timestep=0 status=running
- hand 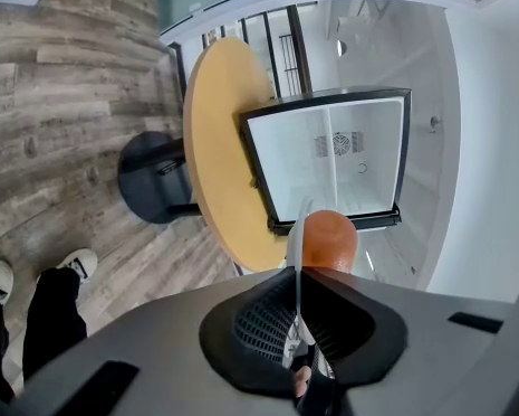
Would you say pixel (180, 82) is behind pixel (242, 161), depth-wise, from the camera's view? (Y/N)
Y

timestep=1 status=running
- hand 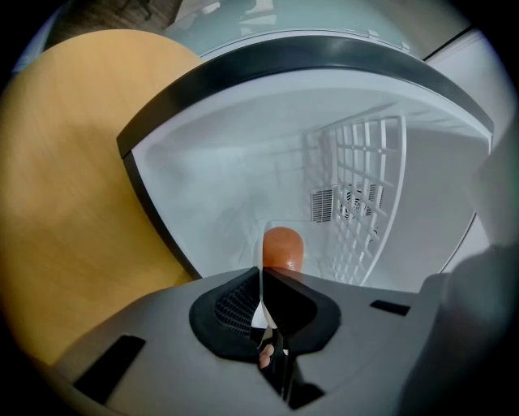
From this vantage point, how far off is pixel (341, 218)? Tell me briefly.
27.1 cm from the camera.

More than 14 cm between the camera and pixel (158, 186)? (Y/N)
N

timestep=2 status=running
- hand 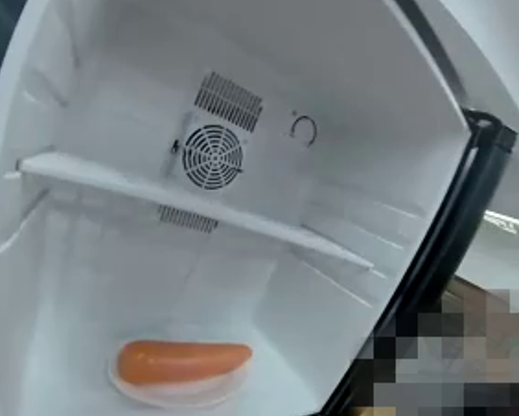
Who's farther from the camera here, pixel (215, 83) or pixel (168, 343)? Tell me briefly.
The farther one is pixel (215, 83).

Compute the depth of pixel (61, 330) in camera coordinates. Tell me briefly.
The depth is 28.2 cm.

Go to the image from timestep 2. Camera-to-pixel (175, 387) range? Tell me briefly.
Roughly 25.1 cm.

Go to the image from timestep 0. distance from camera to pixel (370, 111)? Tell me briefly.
It's roughly 46.1 cm from the lens.

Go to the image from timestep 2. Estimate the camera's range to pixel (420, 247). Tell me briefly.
The camera is 31.0 cm from pixel (420, 247).

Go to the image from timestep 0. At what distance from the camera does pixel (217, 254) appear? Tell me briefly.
Pixel (217, 254) sits about 149.2 cm away.

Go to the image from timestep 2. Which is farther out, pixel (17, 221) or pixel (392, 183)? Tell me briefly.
Pixel (392, 183), I'd say.

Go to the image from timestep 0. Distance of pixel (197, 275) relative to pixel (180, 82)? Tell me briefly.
Straight line: 142.3 cm.

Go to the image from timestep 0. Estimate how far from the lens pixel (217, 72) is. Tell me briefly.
Somewhere near 34.6 cm.

